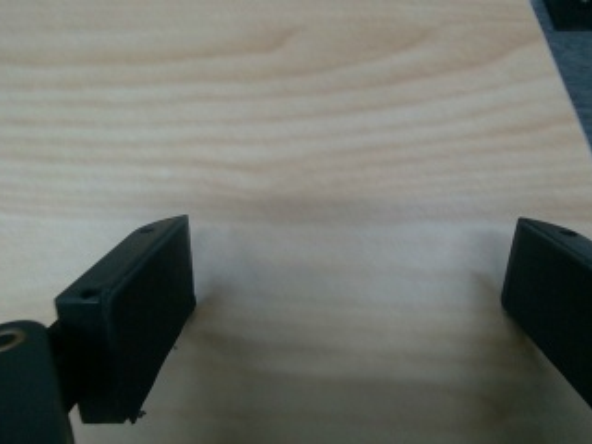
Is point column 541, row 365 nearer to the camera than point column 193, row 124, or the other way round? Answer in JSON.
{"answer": "point column 541, row 365"}
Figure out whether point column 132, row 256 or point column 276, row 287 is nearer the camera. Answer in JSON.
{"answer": "point column 132, row 256"}
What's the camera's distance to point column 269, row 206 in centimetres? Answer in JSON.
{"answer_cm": 11.9}
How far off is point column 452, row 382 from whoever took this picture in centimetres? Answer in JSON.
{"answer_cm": 9.5}
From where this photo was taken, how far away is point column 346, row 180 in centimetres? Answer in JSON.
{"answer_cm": 12.2}
